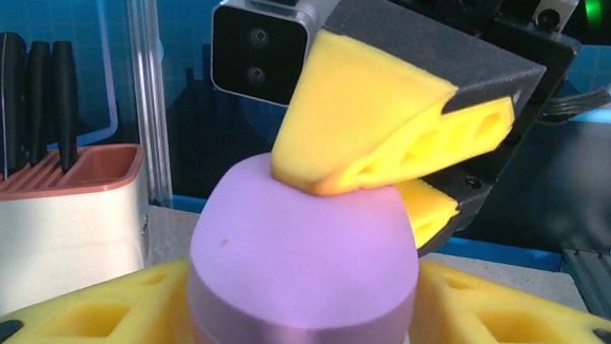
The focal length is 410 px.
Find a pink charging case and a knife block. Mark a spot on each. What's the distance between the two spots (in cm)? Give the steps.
Pink charging case: at (302, 279), depth ~ 6.5 cm
Knife block: at (57, 233), depth ~ 33.1 cm
Gap across the image ~ 20.6 cm
Depth gap = 33.1 - 6.5 = 26.6 cm
Distance = sqrt(gap across the image**2 + depth gap**2) = sqrt(20.6**2 + 26.6**2) = 33.6 cm
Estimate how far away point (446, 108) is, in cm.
8.4
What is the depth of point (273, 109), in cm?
73.4
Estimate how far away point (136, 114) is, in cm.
79.2
